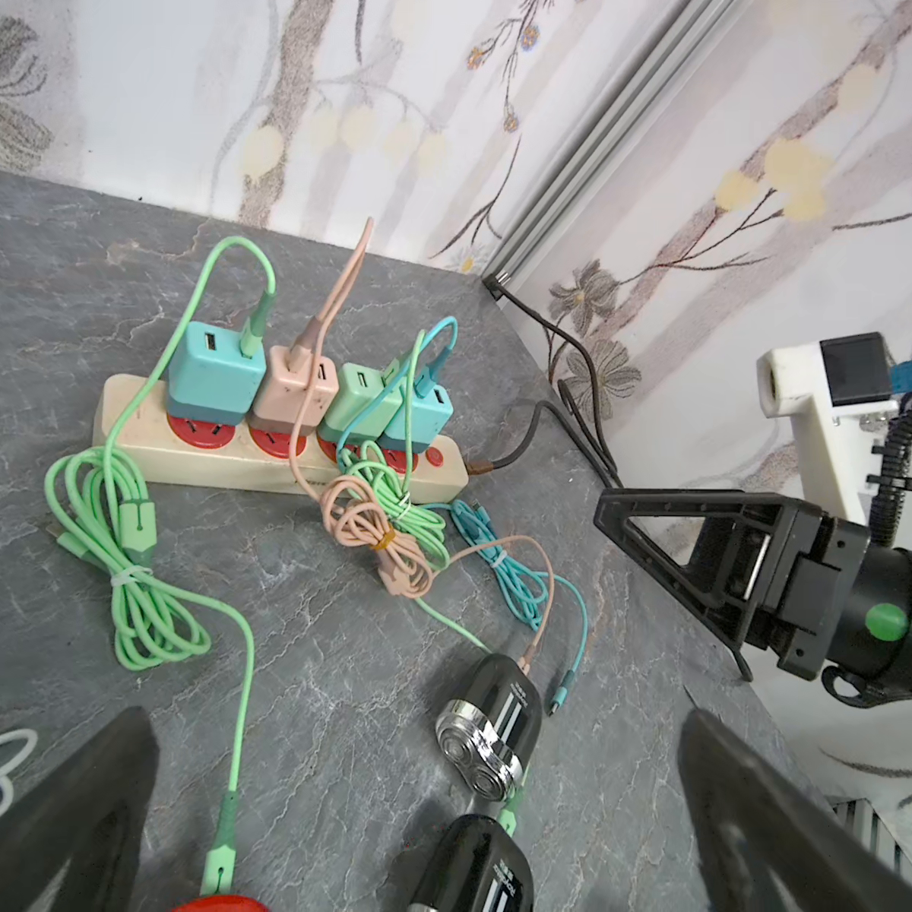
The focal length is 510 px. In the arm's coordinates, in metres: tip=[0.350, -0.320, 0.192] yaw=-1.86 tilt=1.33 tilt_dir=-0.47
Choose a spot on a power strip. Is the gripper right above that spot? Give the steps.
Power strip: at (234, 463)
Going straight down, the gripper lands at: (162, 880)
Gap right in the picture ≈ -0.027 m (as if seen from straight overhead; perspective puts the point's pixel right of the landing spot)
Gap up in the picture ≈ 0.170 m
Picture right, in the arm's axes = (cos(yaw), sin(yaw)) = (cos(-1.86), sin(-1.86)) = (-0.285, -0.958)
Picture up, in the arm's axes = (-sin(yaw), cos(yaw)) = (0.958, -0.285)
Move = gap right × picture right + gap up × picture up = -0.027 × (-0.285, -0.958) + 0.170 × (0.958, -0.285) = (0.171, -0.023) m
New position = tip + move = (0.350, -0.320) + (0.171, -0.023) = (0.521, -0.343) m
Length of the move = √(0.171² + (-0.023)²) = 0.173 m
Lined up (within 0.02 m)? 0.173 ≥ 0.02, so no
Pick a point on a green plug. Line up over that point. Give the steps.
Green plug: at (223, 850)
Going straight down, the gripper lands at: (162, 880)
Gap right in the picture ≈ 0.016 m
Gap up in the picture ≈ 0.007 m
Picture right, in the arm's axes = (cos(yaw), sin(yaw)) = (cos(-1.86), sin(-1.86)) = (-0.285, -0.958)
Picture up, in the arm's axes = (-sin(yaw), cos(yaw)) = (0.958, -0.285)
Move = gap right × picture right + gap up × picture up = 0.016 × (-0.285, -0.958) + 0.007 × (0.958, -0.285) = (0.002, -0.017) m
New position = tip + move = (0.350, -0.320) + (0.002, -0.017) = (0.352, -0.337) m
Length of the move = √(0.002² + (-0.017)²) = 0.017 m
Lined up already (within 0.02 m)? 0.017 < 0.02, so yes
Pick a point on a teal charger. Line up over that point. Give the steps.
Teal charger: at (213, 378)
Going straight down, the gripper lands at: (162, 880)
Gap right in the picture ≈ -0.055 m (as if seen from straight overhead; perspective puts the point's pixel right of the landing spot)
Gap up in the picture ≈ 0.179 m
Picture right, in the arm's axes = (cos(yaw), sin(yaw)) = (cos(-1.86), sin(-1.86)) = (-0.285, -0.958)
Picture up, in the arm's axes = (-sin(yaw), cos(yaw)) = (0.958, -0.285)
Move = gap right × picture right + gap up × picture up = -0.055 × (-0.285, -0.958) + 0.179 × (0.958, -0.285) = (0.187, 0.002) m
New position = tip + move = (0.350, -0.320) + (0.187, 0.002) = (0.537, -0.318) m
Length of the move = √(0.187² + 0.002²) = 0.187 m
Lined up already (within 0.02 m)? 0.187 ≥ 0.02, so no
